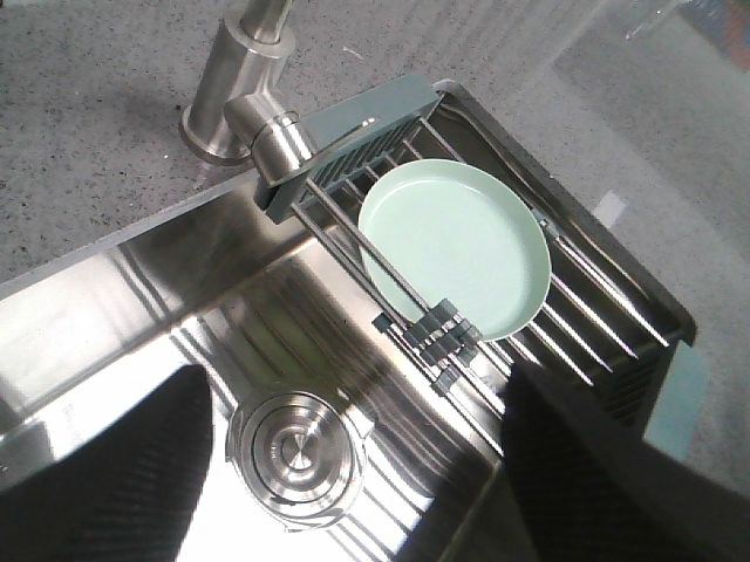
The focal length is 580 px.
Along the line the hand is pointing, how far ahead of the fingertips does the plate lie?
about 41.5 centimetres
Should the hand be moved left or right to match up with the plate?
right
